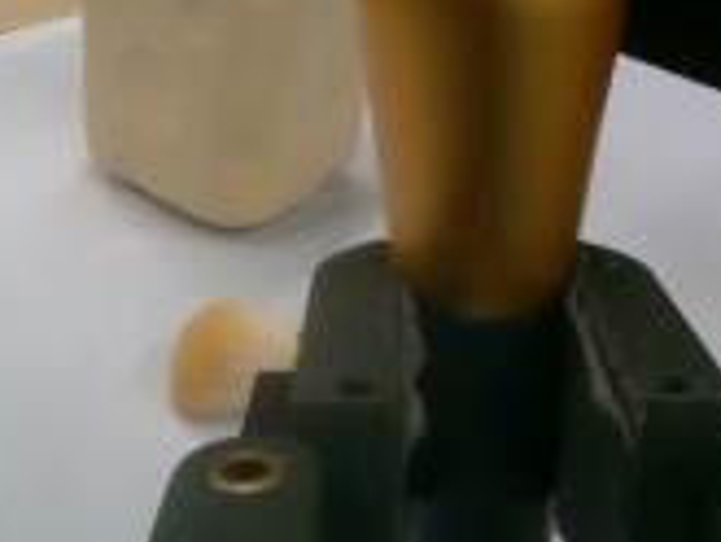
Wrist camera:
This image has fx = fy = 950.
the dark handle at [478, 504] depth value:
8.7 centimeters
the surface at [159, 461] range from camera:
24.3 centimeters
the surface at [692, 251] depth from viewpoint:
37.6 centimeters
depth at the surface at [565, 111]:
7.7 centimeters
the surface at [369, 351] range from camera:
7.4 centimeters
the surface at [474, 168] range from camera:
7.8 centimeters
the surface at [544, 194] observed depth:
7.9 centimeters
